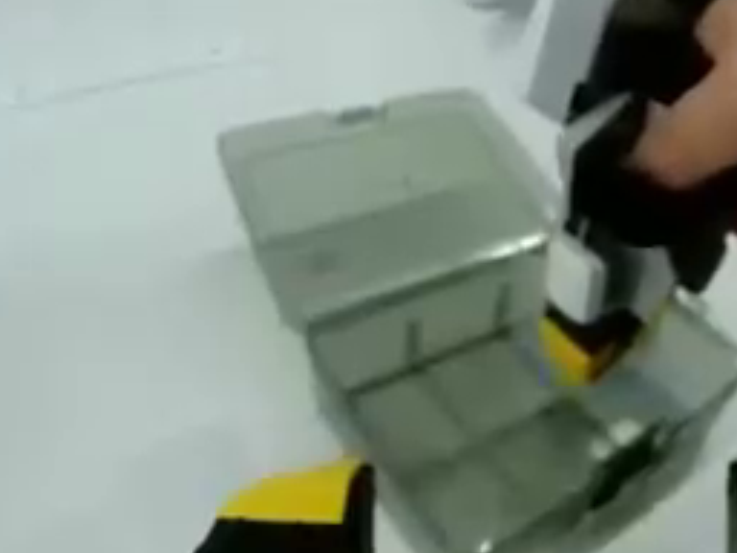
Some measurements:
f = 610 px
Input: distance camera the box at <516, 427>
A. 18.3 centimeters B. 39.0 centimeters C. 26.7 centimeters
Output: C
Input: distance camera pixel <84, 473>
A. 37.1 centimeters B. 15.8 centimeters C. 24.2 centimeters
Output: C
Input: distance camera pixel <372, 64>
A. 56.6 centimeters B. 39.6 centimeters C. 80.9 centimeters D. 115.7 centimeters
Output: A
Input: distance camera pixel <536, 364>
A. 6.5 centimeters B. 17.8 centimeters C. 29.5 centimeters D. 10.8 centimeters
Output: C
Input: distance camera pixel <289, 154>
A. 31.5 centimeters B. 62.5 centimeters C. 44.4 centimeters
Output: A
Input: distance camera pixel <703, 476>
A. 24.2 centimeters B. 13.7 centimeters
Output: A
